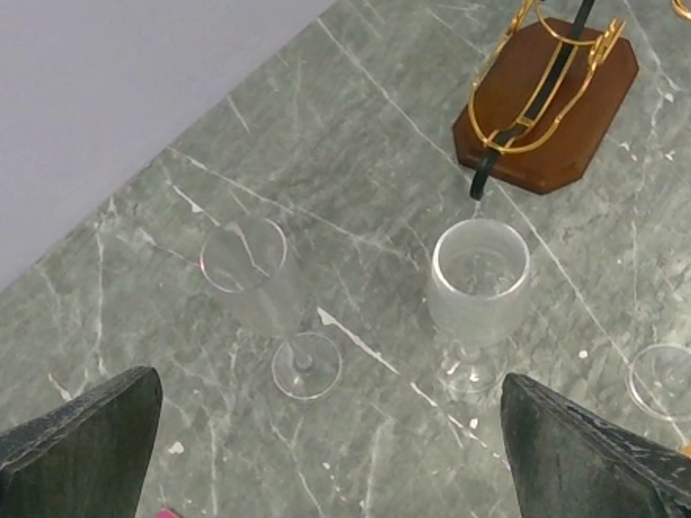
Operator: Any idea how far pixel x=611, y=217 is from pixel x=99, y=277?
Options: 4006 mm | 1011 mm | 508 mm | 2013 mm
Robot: 508 mm
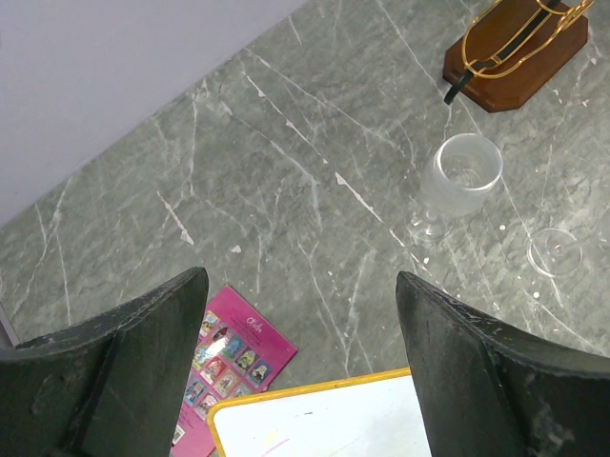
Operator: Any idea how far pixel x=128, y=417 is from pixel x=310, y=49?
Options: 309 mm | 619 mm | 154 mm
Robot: 619 mm
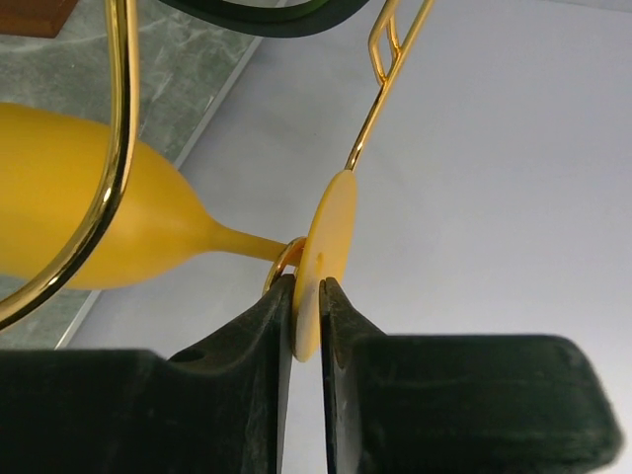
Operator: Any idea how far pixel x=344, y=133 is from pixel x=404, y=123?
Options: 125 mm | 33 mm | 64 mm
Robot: 64 mm
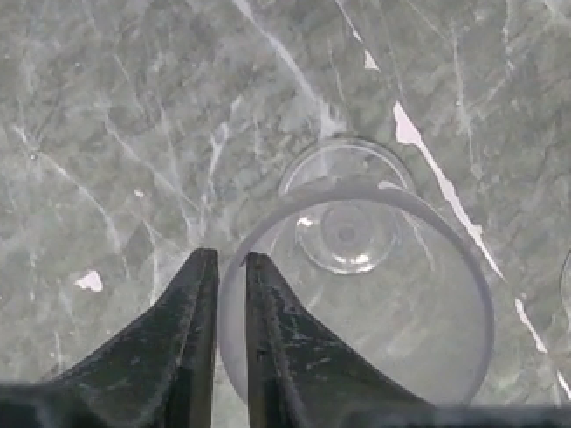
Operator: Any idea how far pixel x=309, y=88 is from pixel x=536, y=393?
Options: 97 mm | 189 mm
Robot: 189 mm
